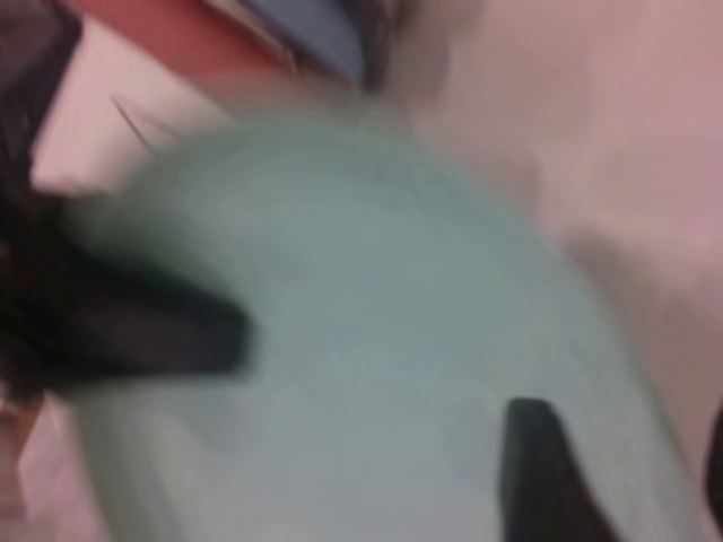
What is the depth value of the spot at pixel x=633, y=218? No need to be exact.
Somewhere near 12 in.
what is distance between the spot at pixel x=712, y=153 and the spot at pixel x=449, y=111
No need to be exact.
roughly 6 in
Could you estimate how far the spot at pixel x=499, y=119 is from the camera? No need to be exact.
I'd estimate 15 in.
the spot at pixel x=490, y=87 vs the spot at pixel x=712, y=153, which is further away
My answer is the spot at pixel x=490, y=87.
